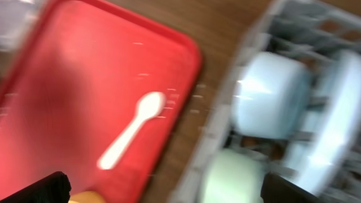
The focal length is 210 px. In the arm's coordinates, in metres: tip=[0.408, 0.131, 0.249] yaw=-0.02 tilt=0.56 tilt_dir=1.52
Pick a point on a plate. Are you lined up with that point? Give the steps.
Plate: pixel (338, 120)
Where the gripper would land: (162, 147)
Error right in the picture: about 0.135 m
Error up in the picture: about 0.034 m
Picture right, in the arm's axes = (cos(yaw), sin(yaw)) = (cos(-0.02), sin(-0.02)) = (1.000, -0.020)
Picture up, in the arm's axes = (-sin(yaw), cos(yaw)) = (0.020, 1.000)
Move = error right * picture right + error up * picture up = 0.135 * (1.000, -0.020) + 0.034 * (0.020, 1.000) = (0.136, 0.031) m
Target = tip + move = (0.408, 0.131) + (0.136, 0.031) = (0.544, 0.162) m
Length of the move = sqrt(0.136^2 + 0.031^2) = 0.139 m
Lined up (within 0.02 m)? 0.139 >= 0.02, so no
